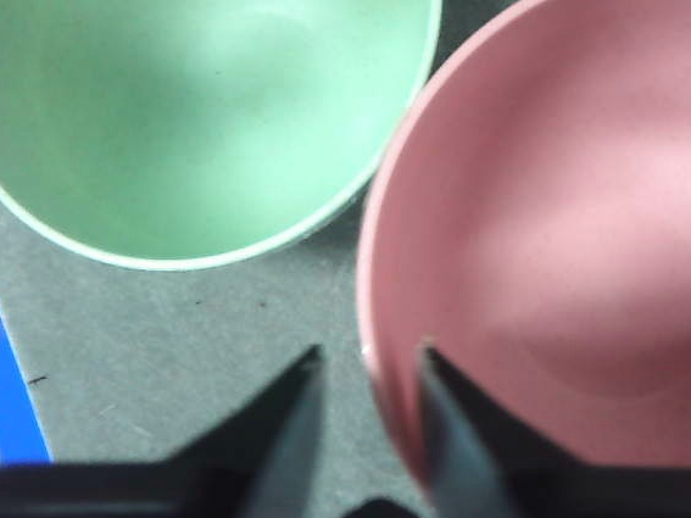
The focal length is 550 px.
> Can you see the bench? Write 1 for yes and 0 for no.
0
> At which pixel can you see a red bowl, and how far away, in inches?
(580, 205), 7 inches
> Based on this photo, what's the distance between the spot at pixel (627, 173) and the spot at pixel (581, 421)? Round it. Reply in plain English.
The estimated distance from the spot at pixel (581, 421) to the spot at pixel (627, 173) is 3 inches.
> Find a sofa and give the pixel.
There isn't a sofa in this view.
